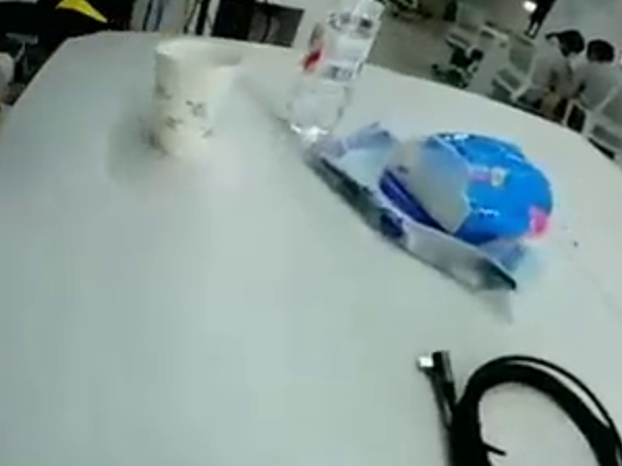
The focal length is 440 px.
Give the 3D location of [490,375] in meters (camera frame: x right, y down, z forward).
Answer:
(0.103, 0.083, 0.232)

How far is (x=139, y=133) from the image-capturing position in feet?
1.219

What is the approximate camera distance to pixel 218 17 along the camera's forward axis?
5.383ft

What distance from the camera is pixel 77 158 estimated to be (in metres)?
0.322

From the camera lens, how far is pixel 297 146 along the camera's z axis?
1.397 feet

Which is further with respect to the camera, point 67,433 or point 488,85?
point 488,85

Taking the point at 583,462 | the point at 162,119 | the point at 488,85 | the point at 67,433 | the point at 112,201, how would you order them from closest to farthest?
the point at 67,433
the point at 583,462
the point at 112,201
the point at 162,119
the point at 488,85

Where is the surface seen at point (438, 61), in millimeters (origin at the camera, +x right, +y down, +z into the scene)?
(1233, -1815, 4202)

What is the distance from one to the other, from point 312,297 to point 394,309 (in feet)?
0.182

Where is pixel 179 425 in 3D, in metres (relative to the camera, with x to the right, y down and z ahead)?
(-0.063, 0.084, 0.182)

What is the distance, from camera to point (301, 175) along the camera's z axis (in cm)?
38.2

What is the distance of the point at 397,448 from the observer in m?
0.199

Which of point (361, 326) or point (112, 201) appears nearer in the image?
point (361, 326)

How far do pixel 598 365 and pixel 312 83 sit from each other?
362 mm

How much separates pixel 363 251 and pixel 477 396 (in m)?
0.138

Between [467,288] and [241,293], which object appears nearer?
[241,293]

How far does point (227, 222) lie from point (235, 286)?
0.202ft

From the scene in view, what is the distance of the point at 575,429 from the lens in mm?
228

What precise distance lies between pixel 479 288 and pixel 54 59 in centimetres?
57.1

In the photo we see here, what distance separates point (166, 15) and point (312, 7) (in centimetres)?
77.4

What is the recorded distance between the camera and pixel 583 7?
12.469 feet

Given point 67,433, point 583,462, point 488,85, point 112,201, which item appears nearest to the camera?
point 67,433

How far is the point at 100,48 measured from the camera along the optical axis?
53.0cm
